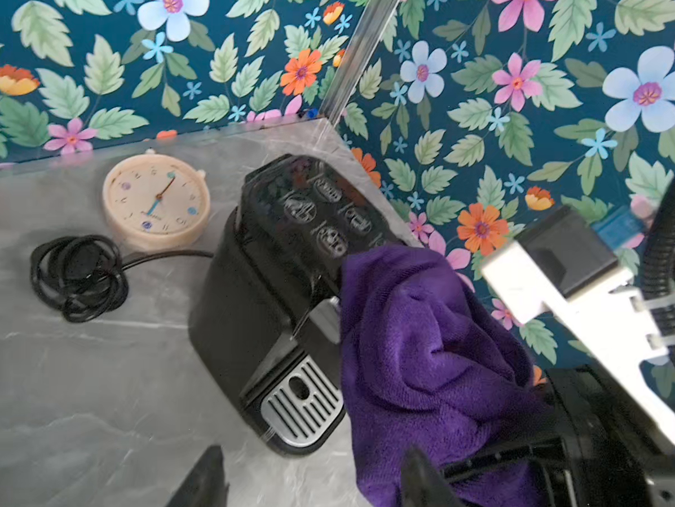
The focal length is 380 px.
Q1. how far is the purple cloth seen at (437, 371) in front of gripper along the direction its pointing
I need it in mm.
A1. 76 mm.

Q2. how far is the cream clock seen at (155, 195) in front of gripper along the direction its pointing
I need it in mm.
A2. 391 mm.

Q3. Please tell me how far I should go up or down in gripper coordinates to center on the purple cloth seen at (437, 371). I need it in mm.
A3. Down: 45 mm.

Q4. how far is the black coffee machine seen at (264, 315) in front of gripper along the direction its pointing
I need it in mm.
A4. 179 mm.

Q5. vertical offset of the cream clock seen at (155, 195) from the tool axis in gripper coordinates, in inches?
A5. Down: 2.8 in.

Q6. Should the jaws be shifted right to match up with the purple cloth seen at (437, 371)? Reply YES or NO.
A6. YES.

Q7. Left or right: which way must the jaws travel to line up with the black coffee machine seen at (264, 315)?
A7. Left.

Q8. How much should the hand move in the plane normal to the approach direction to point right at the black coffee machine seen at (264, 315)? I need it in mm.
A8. Left: 43 mm, down: 89 mm.

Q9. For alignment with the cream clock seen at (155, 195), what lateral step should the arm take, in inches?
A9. Left: 8.1 in.

